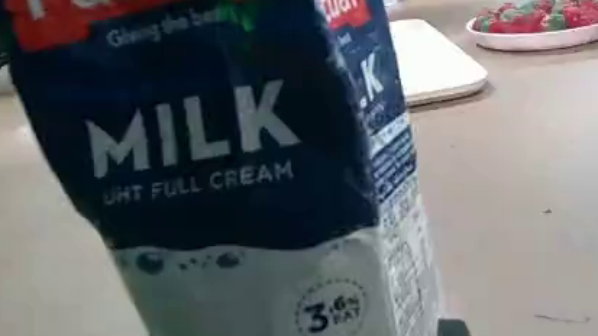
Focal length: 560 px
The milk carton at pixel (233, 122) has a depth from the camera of 8.1 cm.
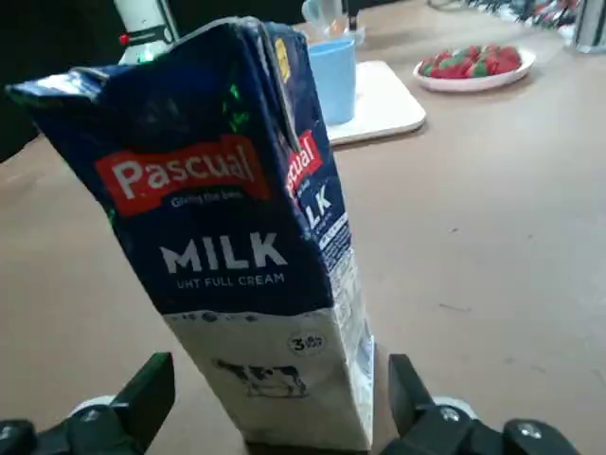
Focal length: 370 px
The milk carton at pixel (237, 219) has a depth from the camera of 11.4 cm.
